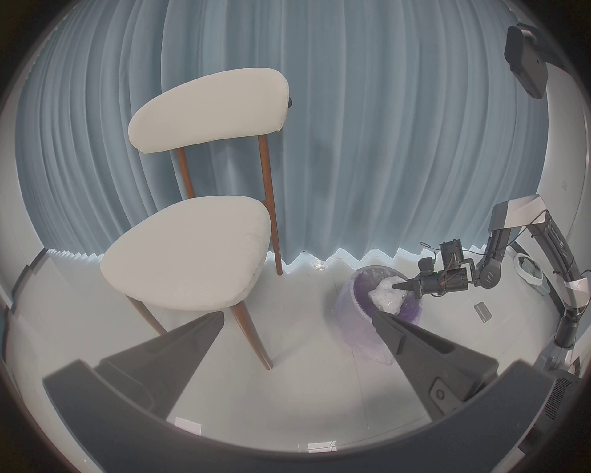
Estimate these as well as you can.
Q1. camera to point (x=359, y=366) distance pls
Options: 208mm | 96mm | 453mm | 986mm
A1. 453mm

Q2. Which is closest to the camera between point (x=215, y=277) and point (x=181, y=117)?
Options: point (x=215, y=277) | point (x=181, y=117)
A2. point (x=215, y=277)

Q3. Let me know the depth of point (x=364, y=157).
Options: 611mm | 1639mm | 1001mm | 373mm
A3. 611mm

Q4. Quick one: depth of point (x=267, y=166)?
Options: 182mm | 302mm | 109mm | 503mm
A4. 503mm

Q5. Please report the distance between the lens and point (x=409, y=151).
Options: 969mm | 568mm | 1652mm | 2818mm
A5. 568mm

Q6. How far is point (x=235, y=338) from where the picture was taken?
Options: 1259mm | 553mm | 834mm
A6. 553mm

